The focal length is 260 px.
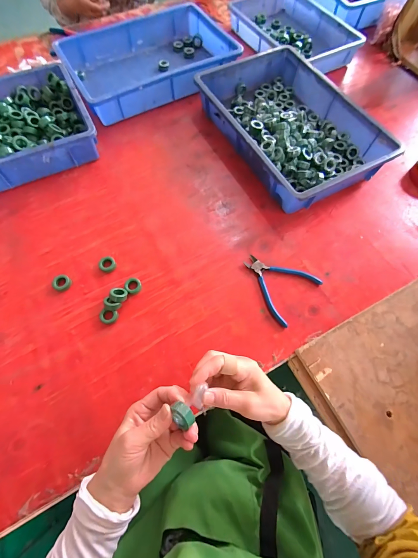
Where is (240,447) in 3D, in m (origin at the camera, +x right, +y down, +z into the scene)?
(0.056, 0.305, 0.472)

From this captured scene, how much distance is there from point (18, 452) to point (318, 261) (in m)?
0.607

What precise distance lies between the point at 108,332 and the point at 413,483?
529mm

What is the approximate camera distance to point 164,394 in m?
0.319

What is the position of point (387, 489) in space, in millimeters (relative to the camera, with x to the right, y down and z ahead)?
(223, 262, 326)

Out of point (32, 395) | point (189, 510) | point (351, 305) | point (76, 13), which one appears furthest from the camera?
point (76, 13)

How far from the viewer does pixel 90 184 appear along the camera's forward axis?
23.82 inches

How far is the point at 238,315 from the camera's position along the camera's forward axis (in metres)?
0.487

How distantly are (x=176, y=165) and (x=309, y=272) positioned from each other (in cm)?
39.6

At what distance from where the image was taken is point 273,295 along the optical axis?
50.9cm

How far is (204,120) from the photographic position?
0.690m

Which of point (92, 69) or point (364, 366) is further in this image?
point (92, 69)

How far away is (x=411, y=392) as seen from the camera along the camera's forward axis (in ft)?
1.411

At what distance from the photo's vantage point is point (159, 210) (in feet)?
1.901

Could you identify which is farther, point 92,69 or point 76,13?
point 76,13

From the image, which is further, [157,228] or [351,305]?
[157,228]

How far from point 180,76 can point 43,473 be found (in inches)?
34.37

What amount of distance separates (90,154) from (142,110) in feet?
0.665

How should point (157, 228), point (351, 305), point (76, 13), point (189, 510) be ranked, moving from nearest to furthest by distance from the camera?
point (189, 510) → point (351, 305) → point (157, 228) → point (76, 13)

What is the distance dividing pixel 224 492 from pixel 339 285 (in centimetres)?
41.1

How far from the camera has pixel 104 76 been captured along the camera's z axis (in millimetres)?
764

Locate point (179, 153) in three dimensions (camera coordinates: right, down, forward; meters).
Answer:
(-0.073, -0.310, 0.647)

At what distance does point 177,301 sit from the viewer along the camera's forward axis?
0.494 metres
